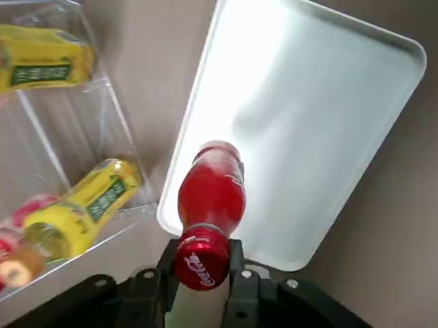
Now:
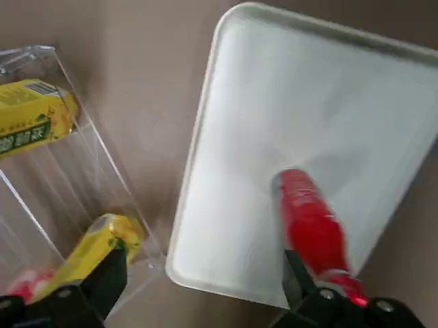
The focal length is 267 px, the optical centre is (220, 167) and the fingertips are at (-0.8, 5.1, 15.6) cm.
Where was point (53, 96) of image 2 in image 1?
[74, 45]
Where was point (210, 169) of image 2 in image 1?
[202, 129]
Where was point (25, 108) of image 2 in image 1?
[54, 48]
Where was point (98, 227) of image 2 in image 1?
[102, 167]
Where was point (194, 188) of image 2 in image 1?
[188, 144]
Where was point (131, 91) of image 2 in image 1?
[142, 50]
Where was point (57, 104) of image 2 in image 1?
[78, 52]
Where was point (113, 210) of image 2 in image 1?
[117, 156]
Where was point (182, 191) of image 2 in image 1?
[177, 146]
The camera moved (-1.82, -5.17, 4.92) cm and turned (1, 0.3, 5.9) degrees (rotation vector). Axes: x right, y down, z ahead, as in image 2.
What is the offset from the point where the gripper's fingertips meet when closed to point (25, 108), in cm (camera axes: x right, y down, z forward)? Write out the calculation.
Same point in image 1: (54, 48)
Lens distortion: small
With the camera's turn undone = (54, 48) rotated by (-1, -0.3, -5.9) degrees = (42, 71)
Parallax in y = 71 - 108 = -37 px
Pixels from centre = 71 - 167 = -96 px
Depth = (focal length * move down - pixels from centre * move ahead) / parallax = (267 * (-5.17) - (-96) * 4.92) / (-37) = (-1380.39 - (-472.32)) / (-37) = -908.07 / (-37) = 24.5 cm
Right of the camera: about -18.1 cm
Down from the camera: about -5.5 cm
From the fingertips = (right, down, depth) - fingertips = (-18.1, -5.5, 24.5) - (-0.8, 5.1, 15.6) = (-17.3, -10.6, 8.9) cm
Between the fingers? no
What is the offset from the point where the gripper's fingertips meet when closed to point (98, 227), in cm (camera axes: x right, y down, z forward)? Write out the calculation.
Same point in image 1: (102, 167)
Lens distortion: small
With the camera's turn undone = (102, 167) rotated by (-1, -0.3, -5.9) degrees = (101, 184)
Parallax in y = 184 - 227 = -43 px
Pixels from centre = 184 - 167 = 17 px
Depth = (focal length * move down - pixels from centre * move ahead) / parallax = (267 * (-5.17) - 17 * 4.92) / (-43) = (-1380.39 - 83.64) / (-43) = -1464.03 / (-43) = 34.0 cm
Right of the camera = (x - centre x) * depth / focal length = (98 - 220) * 34.0 / 267 = -15.5 cm
Down from the camera = (y - centre y) * depth / focal length = (227 - 167) * 34.0 / 267 = 7.6 cm
From the fingertips = (right, down, depth) - fingertips = (-15.5, 7.6, 34.0) - (-0.8, 5.1, 15.6) = (-14.7, 2.5, 18.4) cm
Between the fingers? no
